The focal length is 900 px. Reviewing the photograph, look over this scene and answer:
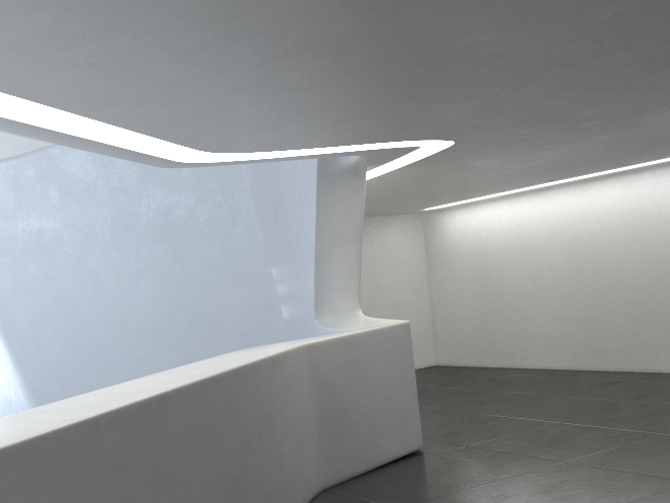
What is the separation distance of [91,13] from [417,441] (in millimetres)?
8276

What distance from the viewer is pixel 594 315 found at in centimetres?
1779

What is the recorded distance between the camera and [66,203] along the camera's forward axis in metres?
18.8

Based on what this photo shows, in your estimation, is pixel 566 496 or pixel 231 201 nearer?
pixel 566 496

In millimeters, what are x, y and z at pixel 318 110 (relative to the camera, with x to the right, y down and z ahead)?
(-136, -1217, 7819)

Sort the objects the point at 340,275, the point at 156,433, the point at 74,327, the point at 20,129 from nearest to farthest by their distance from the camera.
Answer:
1. the point at 156,433
2. the point at 20,129
3. the point at 340,275
4. the point at 74,327

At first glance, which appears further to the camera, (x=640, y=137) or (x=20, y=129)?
(x=640, y=137)

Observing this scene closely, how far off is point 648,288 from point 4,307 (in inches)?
534

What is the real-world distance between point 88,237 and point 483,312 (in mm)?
8886

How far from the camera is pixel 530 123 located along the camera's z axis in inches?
396

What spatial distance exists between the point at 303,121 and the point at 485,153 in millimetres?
4626

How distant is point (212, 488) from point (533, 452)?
5.01 meters

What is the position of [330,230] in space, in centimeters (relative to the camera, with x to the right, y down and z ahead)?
(-5, -30, 1297)

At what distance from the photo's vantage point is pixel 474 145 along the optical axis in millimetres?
11299

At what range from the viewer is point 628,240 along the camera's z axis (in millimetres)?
16942

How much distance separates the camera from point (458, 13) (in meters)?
5.46

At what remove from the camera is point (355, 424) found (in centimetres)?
1071

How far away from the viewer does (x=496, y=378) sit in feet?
60.7

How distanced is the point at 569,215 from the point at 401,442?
27.9 ft

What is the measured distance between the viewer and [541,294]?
19.1 m

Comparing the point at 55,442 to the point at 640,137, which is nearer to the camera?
the point at 55,442

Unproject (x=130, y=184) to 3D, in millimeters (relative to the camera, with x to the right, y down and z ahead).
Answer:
(-3953, -1293, 17770)

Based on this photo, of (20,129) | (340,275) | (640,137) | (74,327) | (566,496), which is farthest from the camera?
(74,327)
